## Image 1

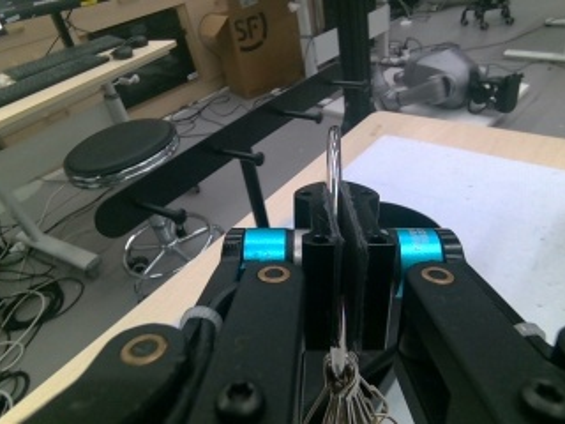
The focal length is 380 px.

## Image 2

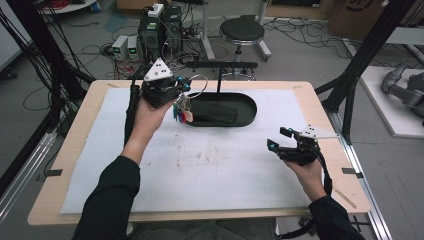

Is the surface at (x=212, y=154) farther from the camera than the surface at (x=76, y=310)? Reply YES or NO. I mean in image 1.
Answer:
NO
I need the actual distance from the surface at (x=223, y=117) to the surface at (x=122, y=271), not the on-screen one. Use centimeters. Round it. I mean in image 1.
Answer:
I'd say 130 cm.
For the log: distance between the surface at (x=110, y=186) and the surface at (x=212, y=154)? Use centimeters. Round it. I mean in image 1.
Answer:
83 cm
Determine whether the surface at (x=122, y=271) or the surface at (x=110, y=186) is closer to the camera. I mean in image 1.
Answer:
The surface at (x=110, y=186) is nearer.
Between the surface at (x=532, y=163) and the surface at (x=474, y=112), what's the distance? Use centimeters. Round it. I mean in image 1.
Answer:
approx 154 cm
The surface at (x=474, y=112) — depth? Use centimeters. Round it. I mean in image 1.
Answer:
184 cm.
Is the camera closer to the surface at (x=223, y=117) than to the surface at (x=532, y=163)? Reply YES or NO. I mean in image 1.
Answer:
NO
